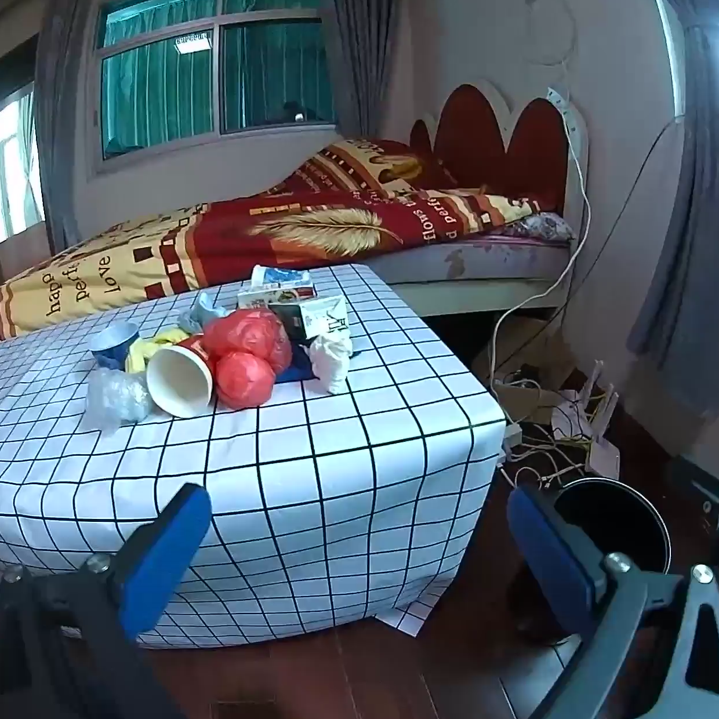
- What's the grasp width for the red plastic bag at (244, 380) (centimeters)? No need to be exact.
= 6
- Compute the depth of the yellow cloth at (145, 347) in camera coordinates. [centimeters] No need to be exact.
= 36
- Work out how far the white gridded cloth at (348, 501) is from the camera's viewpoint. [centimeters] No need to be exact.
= 29
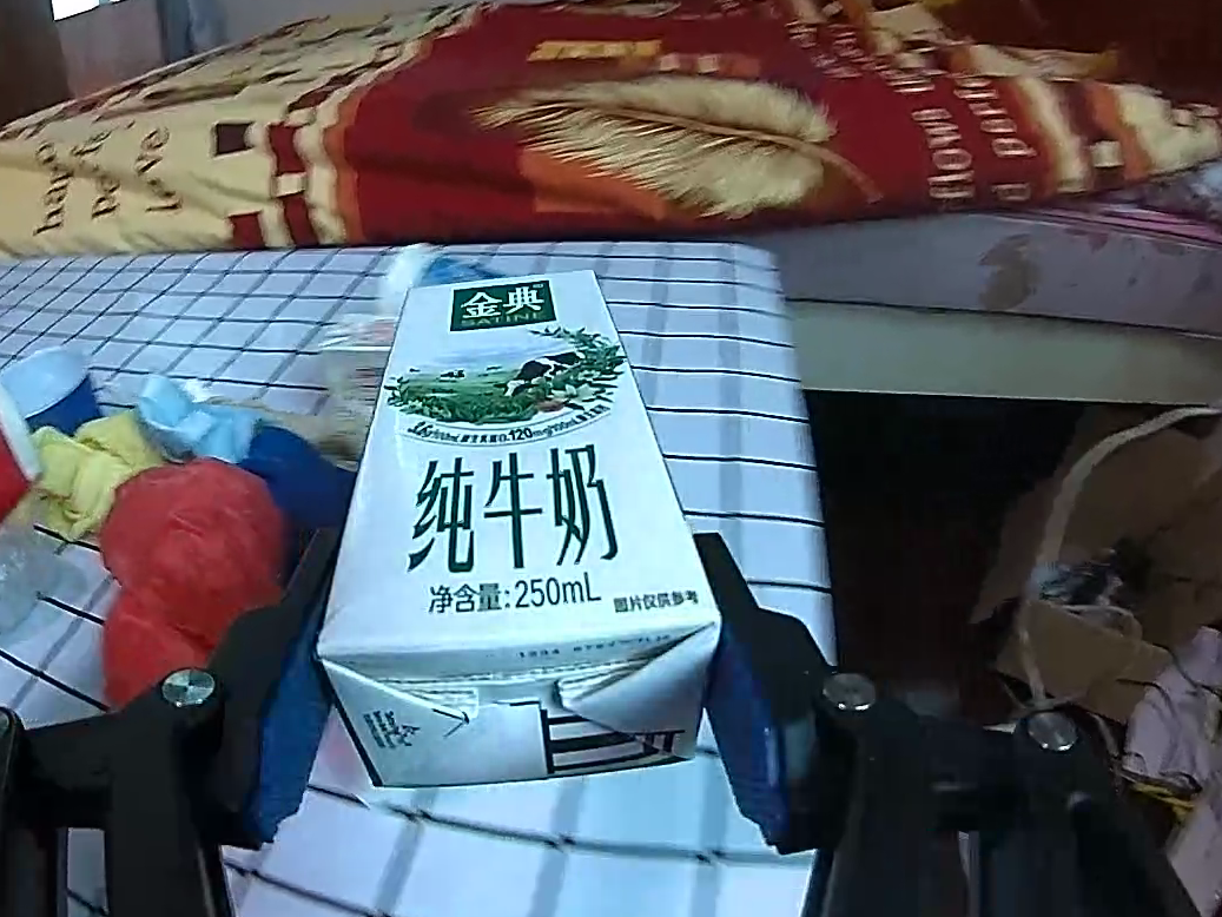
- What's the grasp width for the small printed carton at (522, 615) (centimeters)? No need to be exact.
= 5
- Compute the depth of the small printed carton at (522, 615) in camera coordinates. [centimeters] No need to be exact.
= 9
